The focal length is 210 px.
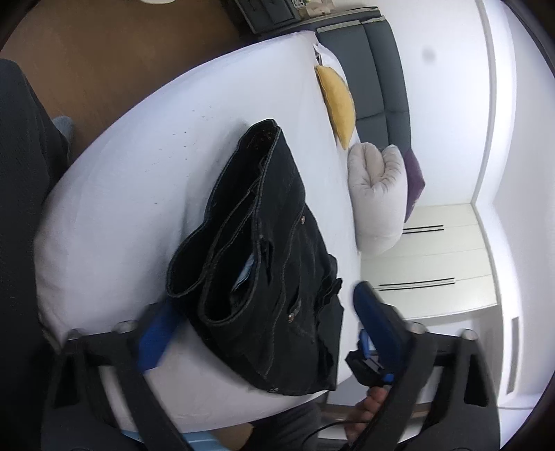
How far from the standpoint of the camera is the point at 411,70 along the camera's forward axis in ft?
4.27

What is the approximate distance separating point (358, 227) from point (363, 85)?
4.168 feet

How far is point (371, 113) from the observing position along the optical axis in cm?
172.0

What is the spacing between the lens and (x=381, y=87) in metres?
1.47

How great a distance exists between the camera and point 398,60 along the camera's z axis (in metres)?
1.22

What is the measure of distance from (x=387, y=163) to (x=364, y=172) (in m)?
0.25

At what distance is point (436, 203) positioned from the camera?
2.54 m

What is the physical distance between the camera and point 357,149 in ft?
5.73

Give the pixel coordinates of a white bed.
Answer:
[139, 167]

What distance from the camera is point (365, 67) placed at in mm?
1356

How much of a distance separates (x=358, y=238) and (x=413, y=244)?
1423 mm

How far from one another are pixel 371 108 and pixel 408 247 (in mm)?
1823

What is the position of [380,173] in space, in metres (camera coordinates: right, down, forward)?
(0.855, -0.419, 1.535)

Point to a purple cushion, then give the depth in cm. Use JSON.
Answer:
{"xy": [415, 180], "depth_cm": 146.2}

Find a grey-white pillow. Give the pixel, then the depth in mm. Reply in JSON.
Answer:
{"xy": [378, 194], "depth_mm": 1385}

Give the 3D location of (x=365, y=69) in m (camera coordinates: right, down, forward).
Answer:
(0.798, -1.345, 1.376)

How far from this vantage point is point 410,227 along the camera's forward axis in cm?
258.0

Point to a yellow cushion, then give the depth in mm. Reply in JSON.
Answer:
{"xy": [338, 104], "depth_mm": 1017}
